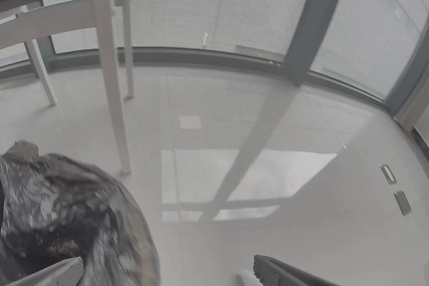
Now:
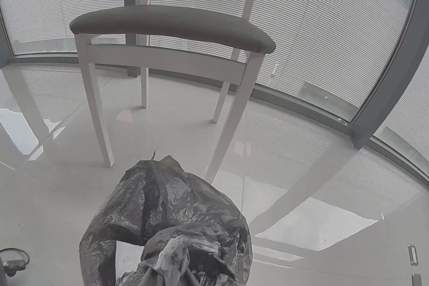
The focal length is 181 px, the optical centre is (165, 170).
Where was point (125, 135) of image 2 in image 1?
[36, 141]
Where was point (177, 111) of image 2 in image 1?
[91, 97]
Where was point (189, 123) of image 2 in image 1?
[104, 106]
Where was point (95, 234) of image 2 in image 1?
out of view
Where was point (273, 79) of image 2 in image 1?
[191, 39]
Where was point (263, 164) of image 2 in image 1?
[195, 125]
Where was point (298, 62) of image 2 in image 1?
[213, 15]
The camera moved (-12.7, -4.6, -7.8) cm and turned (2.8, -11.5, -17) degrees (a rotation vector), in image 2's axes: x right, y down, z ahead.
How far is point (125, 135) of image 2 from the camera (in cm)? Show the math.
Same point in image 1: (36, 141)
Lens distortion: too large to triangulate
Depth by eye ~ 70.2 cm
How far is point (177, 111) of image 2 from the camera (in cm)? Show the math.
Same point in image 1: (91, 97)
Lens distortion: too large to triangulate
Depth by eye ~ 82.3 cm
